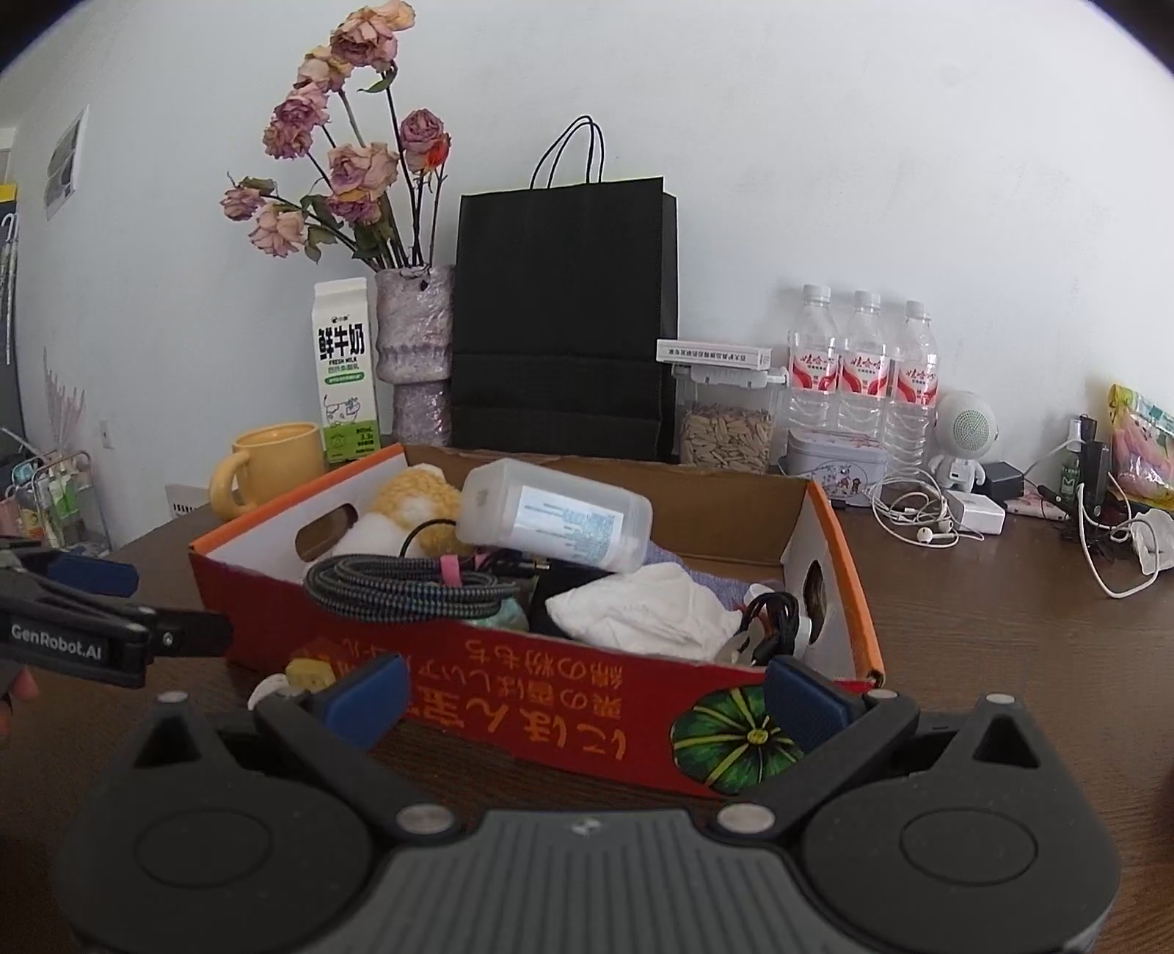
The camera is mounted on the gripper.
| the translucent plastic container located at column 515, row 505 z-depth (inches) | 9.5 |
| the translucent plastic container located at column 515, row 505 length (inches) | 3.9 |
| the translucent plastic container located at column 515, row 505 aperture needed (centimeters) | 4.0 |
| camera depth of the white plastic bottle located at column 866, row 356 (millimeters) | 539 |
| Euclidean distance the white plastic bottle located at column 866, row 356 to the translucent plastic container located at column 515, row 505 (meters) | 0.493 |
